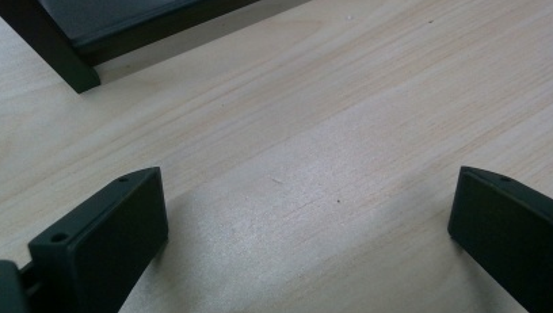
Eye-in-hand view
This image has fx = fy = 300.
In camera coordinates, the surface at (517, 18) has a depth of 180mm.
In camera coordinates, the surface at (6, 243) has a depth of 124mm.
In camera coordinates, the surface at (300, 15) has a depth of 181mm.
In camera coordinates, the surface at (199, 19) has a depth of 174mm.
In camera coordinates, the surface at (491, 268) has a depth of 79mm.
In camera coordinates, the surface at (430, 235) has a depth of 126mm.
